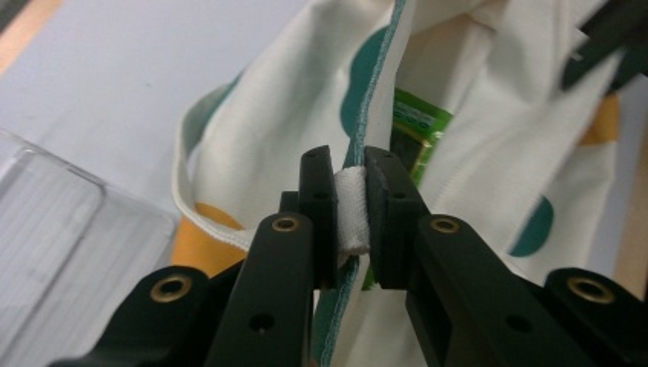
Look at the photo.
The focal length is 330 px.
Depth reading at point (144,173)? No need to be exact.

Depth: 256 millimeters.

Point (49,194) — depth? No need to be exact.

Around 255 millimeters.

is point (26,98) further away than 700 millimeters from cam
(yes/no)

No

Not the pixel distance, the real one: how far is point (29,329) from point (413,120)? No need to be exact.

They're about 300 millimeters apart.

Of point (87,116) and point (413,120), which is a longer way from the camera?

Point (87,116).

